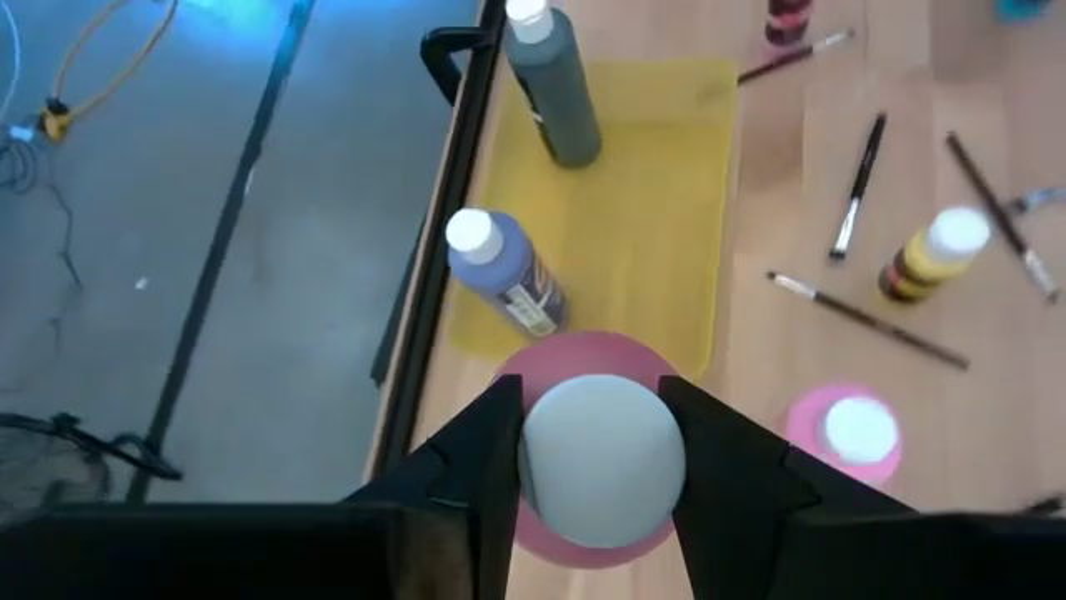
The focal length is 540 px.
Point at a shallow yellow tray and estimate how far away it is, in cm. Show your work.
Position in the image: (620, 217)
Edge pixels: (481, 196), (721, 220)
Span in the image = sqrt((721 - 481)^2 + (220 - 196)^2) = 241 px
Physical span: about 21.3 cm
Distance = focal length * physical span / span in the image = 540 * 21.3 / 241 = 47.7 cm
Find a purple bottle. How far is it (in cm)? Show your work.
Position in the image: (493, 260)
Edge pixels: (477, 292), (533, 253)
Span in the image = sqrt((533 - 477)^2 + (292 - 253)^2) = 68 px
Physical span: about 4.1 cm
Distance = focal length * physical span / span in the image = 540 * 4.1 / 68 = 32.6 cm
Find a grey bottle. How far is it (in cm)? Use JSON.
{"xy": [538, 34], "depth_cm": 35.5}
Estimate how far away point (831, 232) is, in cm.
41.1
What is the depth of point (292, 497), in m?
1.393
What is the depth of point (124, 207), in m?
1.917
